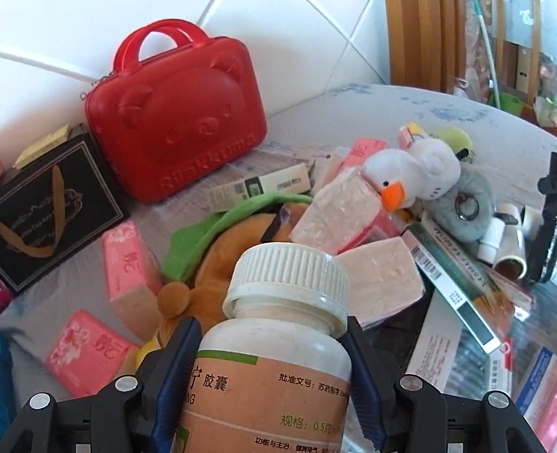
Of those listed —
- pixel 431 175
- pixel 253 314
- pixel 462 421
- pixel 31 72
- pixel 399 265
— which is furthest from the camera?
pixel 31 72

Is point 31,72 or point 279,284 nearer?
point 279,284

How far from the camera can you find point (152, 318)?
0.294 metres

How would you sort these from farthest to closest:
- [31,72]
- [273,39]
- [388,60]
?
[388,60] > [273,39] > [31,72]

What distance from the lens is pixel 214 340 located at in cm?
8.6

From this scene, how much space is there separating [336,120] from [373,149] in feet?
1.080

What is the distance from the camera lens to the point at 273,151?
1.982ft

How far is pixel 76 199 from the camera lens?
1.425 feet

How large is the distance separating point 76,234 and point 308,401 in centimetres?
52.6

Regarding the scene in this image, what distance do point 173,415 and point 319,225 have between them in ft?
0.676

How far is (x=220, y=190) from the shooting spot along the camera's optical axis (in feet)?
1.362

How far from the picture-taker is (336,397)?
0.260ft

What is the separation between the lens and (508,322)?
23.1cm

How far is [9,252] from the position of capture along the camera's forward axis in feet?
1.233

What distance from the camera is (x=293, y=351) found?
8.0 centimetres

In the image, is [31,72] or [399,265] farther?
[31,72]

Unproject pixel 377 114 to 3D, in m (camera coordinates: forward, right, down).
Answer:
(0.687, 0.239, -0.273)

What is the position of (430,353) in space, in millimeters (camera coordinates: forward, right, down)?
(242, 140, 114)

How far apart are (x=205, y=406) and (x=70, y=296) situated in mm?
444

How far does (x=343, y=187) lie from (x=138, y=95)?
343mm

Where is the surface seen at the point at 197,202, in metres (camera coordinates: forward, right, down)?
(0.514, -0.137, -0.041)

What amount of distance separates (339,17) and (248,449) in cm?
98.3

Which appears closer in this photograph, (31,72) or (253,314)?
(253,314)
